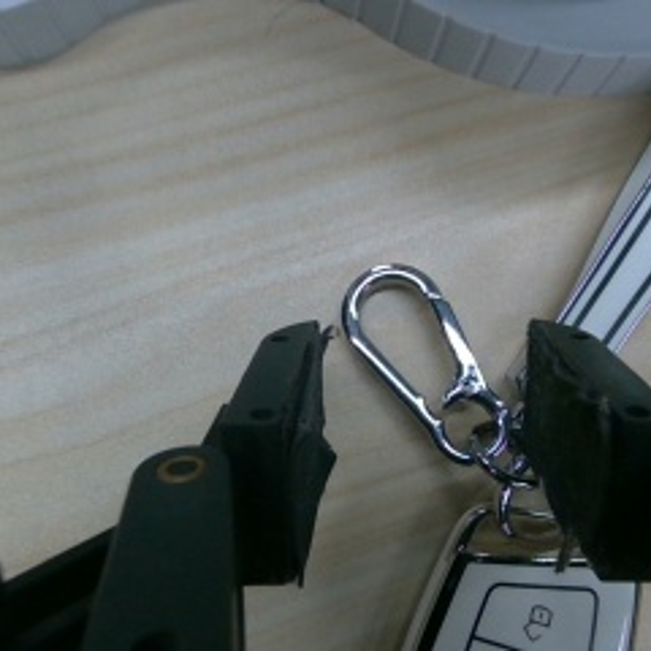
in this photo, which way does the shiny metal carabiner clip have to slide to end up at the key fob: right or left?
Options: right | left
right

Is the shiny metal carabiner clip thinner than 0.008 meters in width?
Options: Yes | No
No

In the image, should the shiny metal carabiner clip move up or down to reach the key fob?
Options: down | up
down

